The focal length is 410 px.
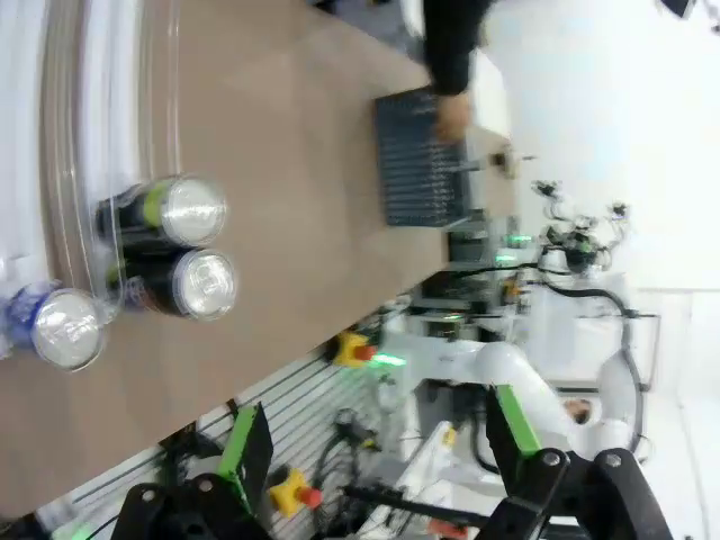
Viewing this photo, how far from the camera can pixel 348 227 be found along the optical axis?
73.3cm

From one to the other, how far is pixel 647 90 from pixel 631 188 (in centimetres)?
103.5

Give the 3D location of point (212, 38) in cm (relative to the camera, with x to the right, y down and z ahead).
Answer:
(-19.1, -30.6, 44.1)

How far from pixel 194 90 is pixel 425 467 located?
116.3cm

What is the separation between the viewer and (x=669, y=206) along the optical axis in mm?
3138

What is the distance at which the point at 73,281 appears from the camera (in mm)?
315

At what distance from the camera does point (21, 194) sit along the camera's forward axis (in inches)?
10.31

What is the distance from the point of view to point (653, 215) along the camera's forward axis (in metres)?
3.25

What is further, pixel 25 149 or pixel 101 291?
pixel 101 291

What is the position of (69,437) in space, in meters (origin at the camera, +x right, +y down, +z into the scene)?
(-0.285, 0.157, 0.305)

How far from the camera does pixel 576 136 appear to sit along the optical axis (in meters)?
3.50

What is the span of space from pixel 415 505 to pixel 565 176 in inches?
149.61

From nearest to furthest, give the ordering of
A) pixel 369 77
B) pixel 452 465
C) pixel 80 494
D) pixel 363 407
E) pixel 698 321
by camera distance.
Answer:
pixel 80 494, pixel 369 77, pixel 363 407, pixel 452 465, pixel 698 321

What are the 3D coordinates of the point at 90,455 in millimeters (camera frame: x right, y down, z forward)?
(-275, 182, 324)

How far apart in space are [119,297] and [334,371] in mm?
651

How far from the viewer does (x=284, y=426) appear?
0.78 m

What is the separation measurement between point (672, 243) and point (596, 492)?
432.4cm

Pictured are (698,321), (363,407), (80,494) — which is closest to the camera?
(80,494)

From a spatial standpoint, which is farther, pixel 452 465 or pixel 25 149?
pixel 452 465

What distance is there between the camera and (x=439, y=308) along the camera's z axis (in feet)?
9.41

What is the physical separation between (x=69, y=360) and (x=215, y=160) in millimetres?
332

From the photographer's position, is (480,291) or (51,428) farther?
(480,291)

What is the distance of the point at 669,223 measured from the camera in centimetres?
316.8
